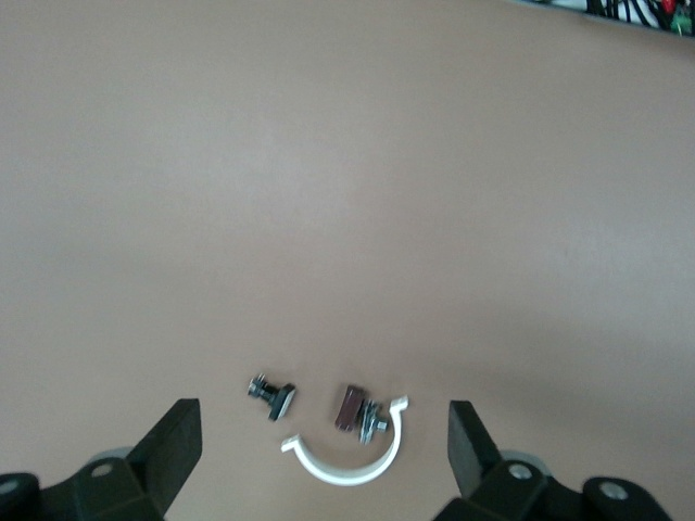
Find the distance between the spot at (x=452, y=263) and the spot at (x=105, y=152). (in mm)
Around 544 millimetres.

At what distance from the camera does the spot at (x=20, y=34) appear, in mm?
It's about 634 millimetres away.

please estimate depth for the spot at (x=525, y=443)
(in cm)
About 60.6 centimetres.

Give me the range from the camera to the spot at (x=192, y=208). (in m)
Roughly 0.627 metres from the viewpoint.

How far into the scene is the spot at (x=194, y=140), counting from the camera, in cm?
Estimated at 62.0 centimetres.

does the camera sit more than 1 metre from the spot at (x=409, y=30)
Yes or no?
no

